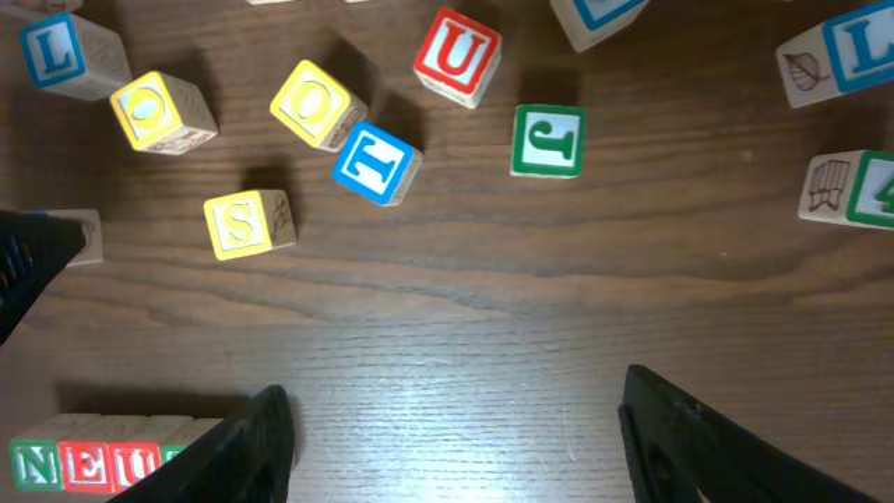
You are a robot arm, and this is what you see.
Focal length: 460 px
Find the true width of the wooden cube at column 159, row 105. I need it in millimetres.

Around 41 millimetres, I'd say.

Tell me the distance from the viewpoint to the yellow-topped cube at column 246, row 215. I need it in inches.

Depth: 8.6 inches.

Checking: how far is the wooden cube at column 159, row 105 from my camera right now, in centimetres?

Maybe 21.6 centimetres.

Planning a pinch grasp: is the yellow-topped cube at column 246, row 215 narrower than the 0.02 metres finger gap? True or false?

false

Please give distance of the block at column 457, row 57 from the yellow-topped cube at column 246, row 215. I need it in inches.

Estimated: 4.8 inches.

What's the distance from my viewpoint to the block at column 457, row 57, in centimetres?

19.8 centimetres, roughly.

